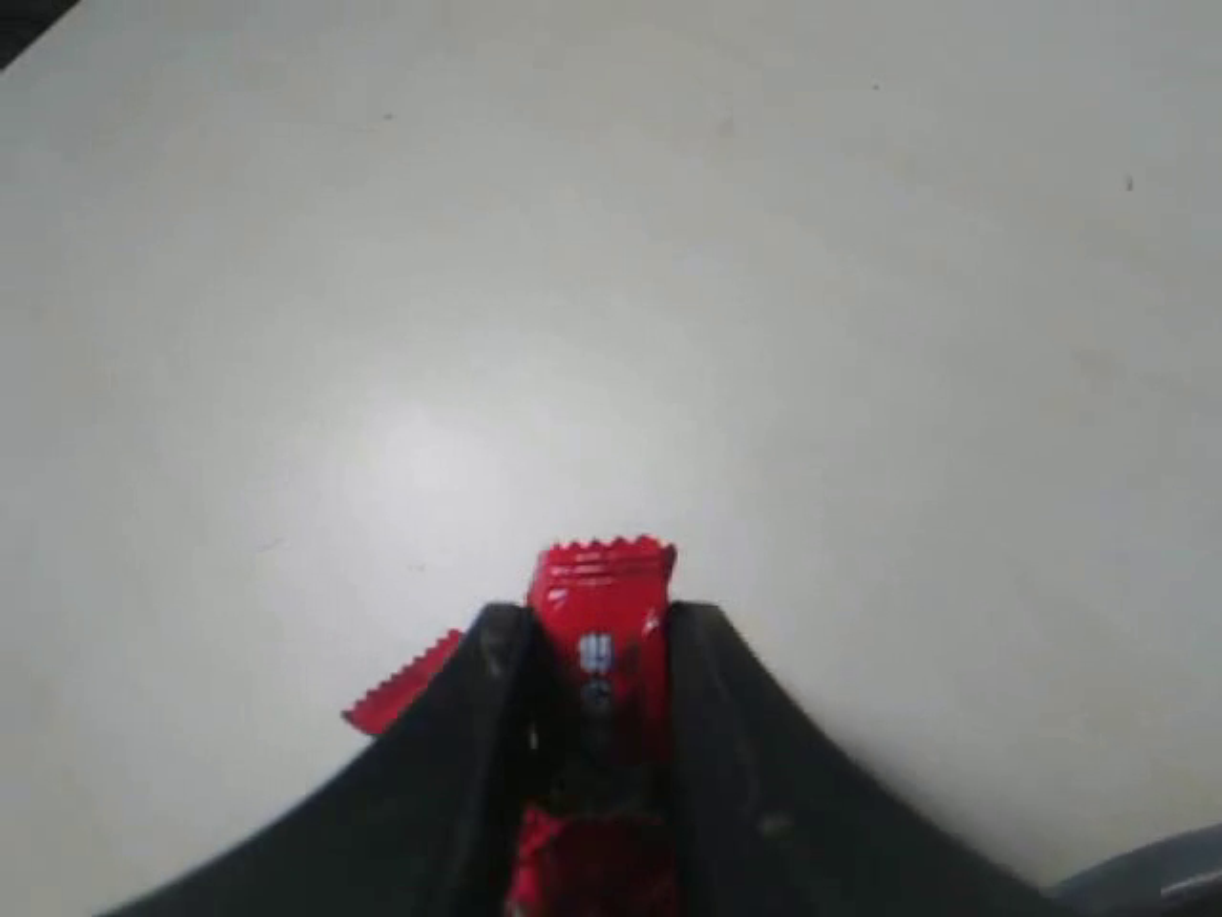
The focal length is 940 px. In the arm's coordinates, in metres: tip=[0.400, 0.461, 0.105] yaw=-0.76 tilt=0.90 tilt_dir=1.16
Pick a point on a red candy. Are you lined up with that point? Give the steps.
Red candy: at (602, 640)
Going straight down, the gripper lands at: (603, 671)
Gap right in the picture ≈ 0.005 m
Gap up in the picture ≈ 0.001 m
Picture right, in the arm's axes = (cos(yaw), sin(yaw)) = (cos(-0.76), sin(-0.76)) = (0.725, -0.689)
Picture up, in the arm's axes = (-sin(yaw), cos(yaw)) = (0.689, 0.725)
Move = gap right * picture right + gap up * picture up = 0.005 * (0.725, -0.689) + 0.001 * (0.689, 0.725) = (0.004, -0.003) m
New position = tip + move = (0.400, 0.461) + (0.004, -0.003) = (0.404, 0.458) m
Length of the move = sqrt(0.004^2 + (-0.003)^2) = 0.005 m
Lined up (within 0.02 m)? 0.005 < 0.02, so yes
